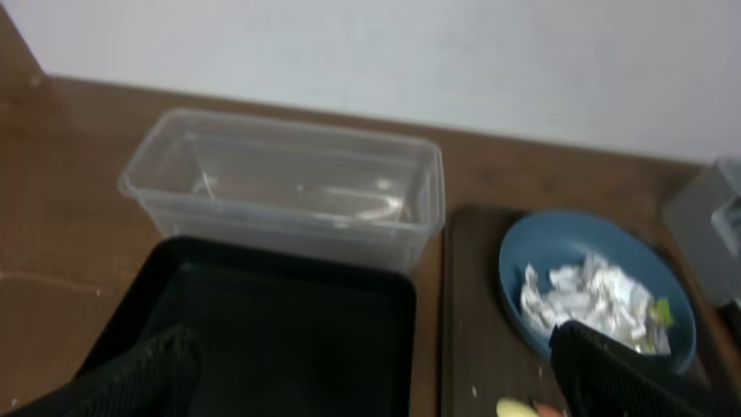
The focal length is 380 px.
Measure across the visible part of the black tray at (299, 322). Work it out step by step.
Actual span ≈ 27.2 cm
Opposite edges: (115, 313), (410, 364)
Apparent span = √((410 − 115)² + (364 − 313)²) = 299 px
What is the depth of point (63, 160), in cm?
49.6
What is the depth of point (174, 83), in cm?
60.5
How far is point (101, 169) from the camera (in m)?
0.492
